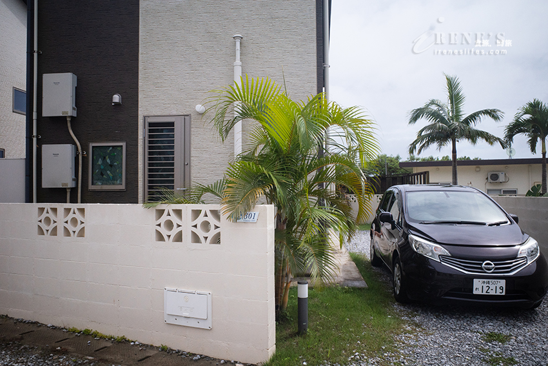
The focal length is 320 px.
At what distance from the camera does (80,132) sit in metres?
6.21

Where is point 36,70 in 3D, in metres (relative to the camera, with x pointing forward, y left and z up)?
(6.29, 4.65, 2.21)

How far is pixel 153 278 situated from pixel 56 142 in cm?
482

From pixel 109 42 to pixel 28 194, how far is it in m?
3.33

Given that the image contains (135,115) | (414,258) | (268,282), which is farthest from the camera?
(135,115)

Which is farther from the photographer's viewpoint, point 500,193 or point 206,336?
point 500,193

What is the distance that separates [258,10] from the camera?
19.7 feet

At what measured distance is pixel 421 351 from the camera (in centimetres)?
282

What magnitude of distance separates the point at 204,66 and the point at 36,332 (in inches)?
186

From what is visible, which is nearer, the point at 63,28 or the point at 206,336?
the point at 206,336

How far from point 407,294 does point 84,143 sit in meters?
6.09

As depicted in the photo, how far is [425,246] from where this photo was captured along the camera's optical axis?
363cm

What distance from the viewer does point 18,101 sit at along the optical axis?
10.5 metres

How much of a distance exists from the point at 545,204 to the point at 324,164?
421cm

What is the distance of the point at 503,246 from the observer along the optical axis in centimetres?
350

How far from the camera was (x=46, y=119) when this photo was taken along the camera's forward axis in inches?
248

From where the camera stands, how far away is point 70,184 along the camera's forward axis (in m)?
6.02

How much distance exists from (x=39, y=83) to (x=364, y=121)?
649cm

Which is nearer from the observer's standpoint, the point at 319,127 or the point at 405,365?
the point at 405,365

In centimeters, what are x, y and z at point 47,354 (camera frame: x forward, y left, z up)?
(282, 199, -150)

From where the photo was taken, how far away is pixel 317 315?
351 cm

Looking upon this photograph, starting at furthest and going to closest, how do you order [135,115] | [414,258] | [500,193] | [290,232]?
[500,193], [135,115], [414,258], [290,232]

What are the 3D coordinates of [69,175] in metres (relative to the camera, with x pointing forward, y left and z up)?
(6.04, 3.84, 0.13)
